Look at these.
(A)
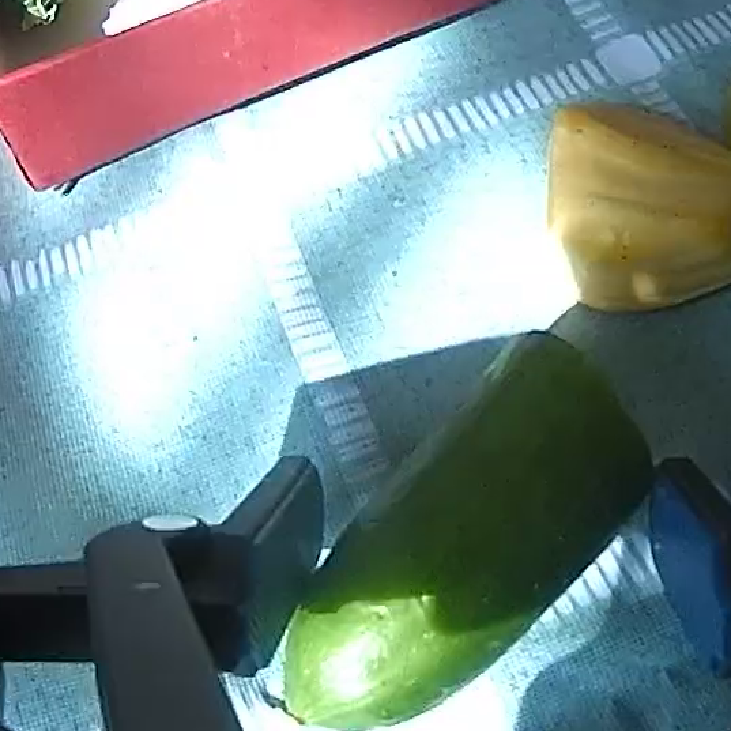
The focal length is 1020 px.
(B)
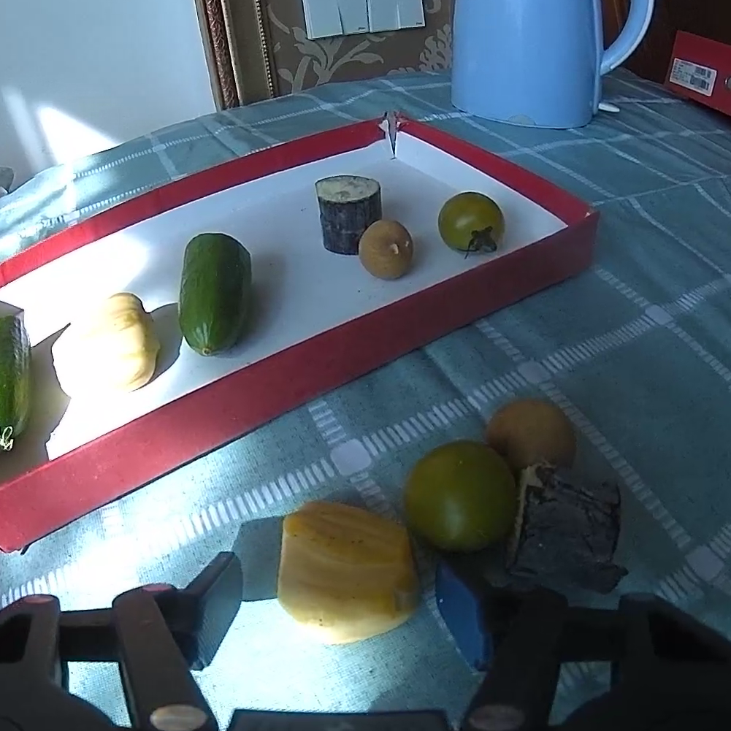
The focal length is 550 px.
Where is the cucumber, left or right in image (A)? Right
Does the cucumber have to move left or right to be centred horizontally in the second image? Right
